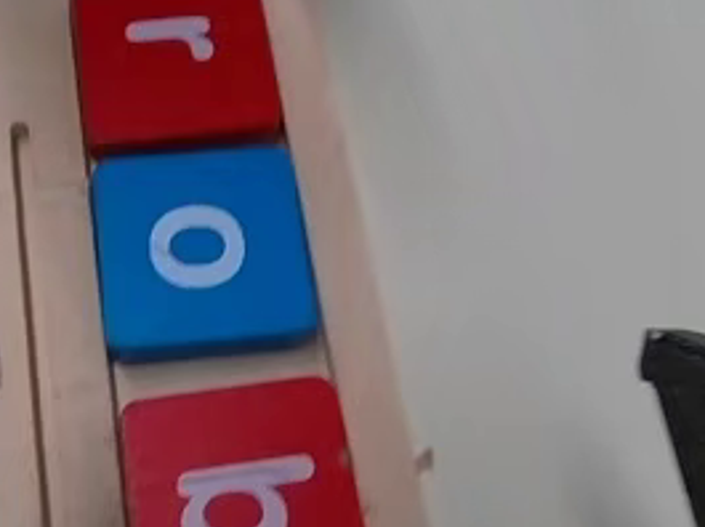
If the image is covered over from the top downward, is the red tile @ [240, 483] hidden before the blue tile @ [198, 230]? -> no
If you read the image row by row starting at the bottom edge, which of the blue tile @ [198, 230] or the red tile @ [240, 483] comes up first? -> the red tile
